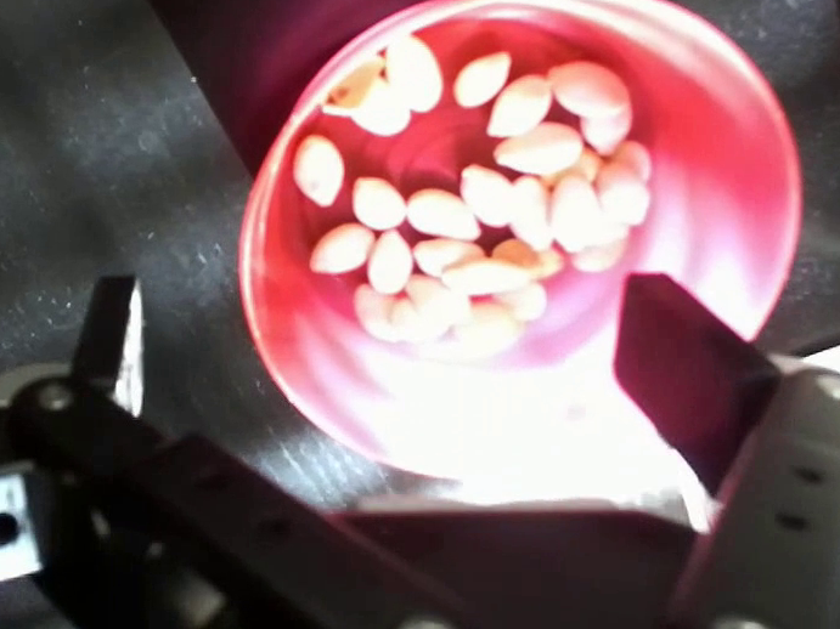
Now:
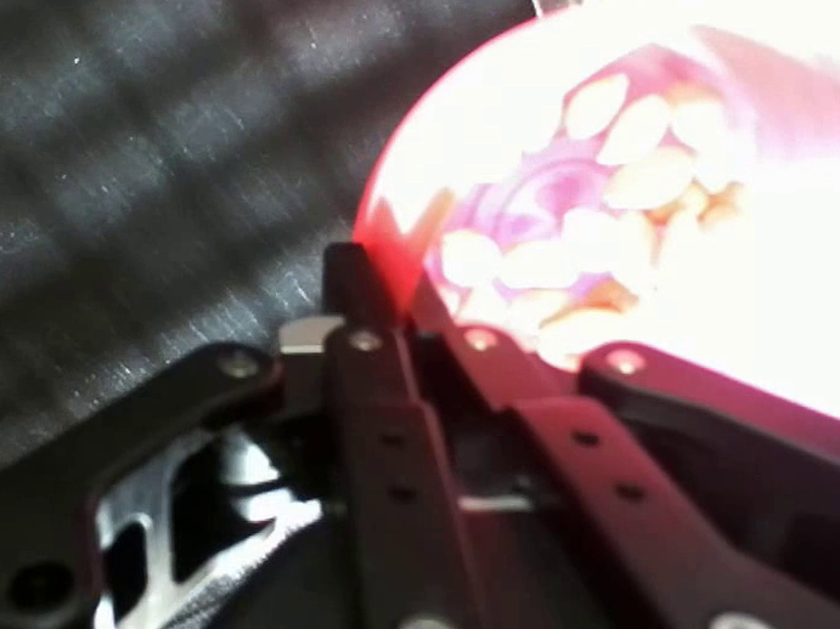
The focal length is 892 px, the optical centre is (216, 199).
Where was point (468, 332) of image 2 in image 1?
moved
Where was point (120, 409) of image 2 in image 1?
on the gripper
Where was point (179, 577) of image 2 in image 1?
moved
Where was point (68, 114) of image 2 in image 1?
[170, 151]
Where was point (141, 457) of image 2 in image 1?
on the gripper
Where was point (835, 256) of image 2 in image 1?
out of view
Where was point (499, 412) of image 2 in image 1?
on the gripper
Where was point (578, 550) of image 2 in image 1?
on the gripper
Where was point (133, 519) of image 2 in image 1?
on the gripper
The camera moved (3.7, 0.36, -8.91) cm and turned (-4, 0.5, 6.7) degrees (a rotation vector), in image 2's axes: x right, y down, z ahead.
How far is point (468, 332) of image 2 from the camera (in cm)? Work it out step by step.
Same point in image 1: it moved, so can't triangulate
Estimated depth ≈ 13.1 cm
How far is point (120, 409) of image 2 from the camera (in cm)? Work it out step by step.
Same point in image 1: it moves with the camera, so can't triangulate
Estimated depth ≈ 11.1 cm
